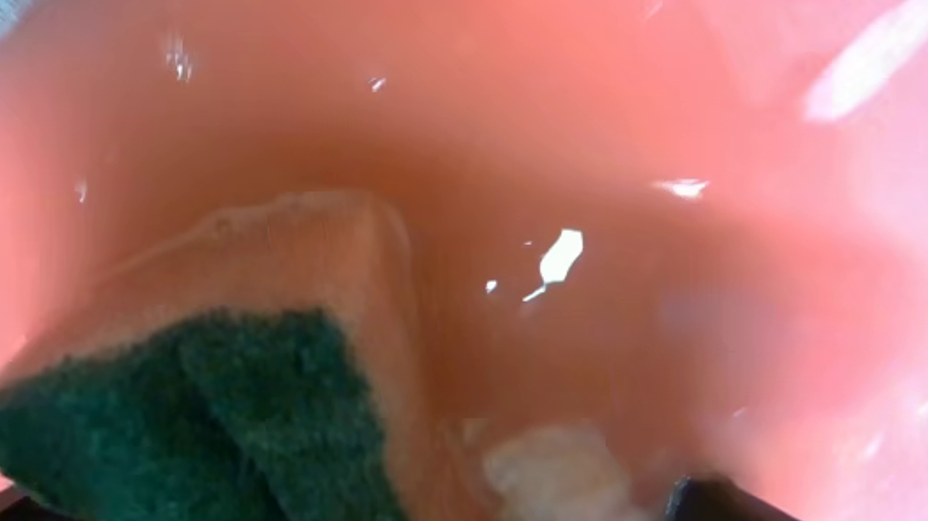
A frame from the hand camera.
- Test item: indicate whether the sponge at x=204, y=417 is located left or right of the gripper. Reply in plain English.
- Relative to my fingers, the sponge at x=204, y=417 is on my left.
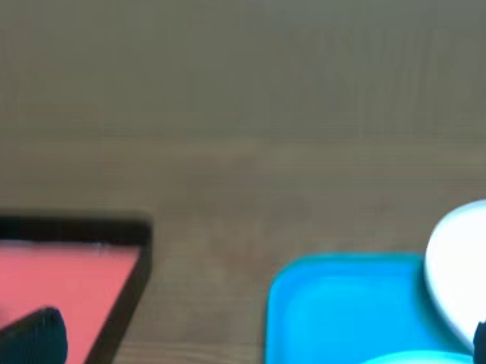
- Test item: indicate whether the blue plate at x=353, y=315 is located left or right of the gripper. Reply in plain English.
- Relative to my fingers, the blue plate at x=353, y=315 is on my right.
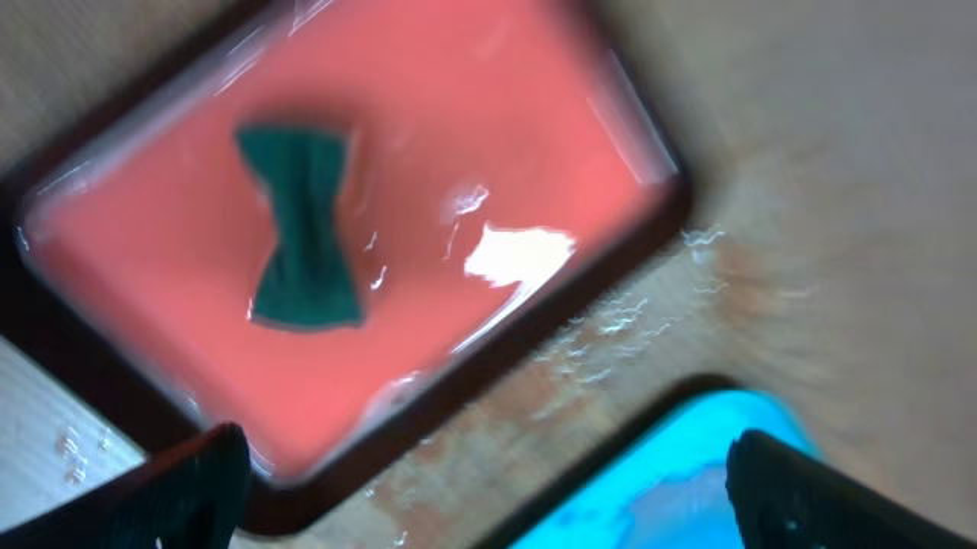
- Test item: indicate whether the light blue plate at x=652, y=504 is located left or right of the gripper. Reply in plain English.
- Relative to my fingers, the light blue plate at x=652, y=504 is on my right.
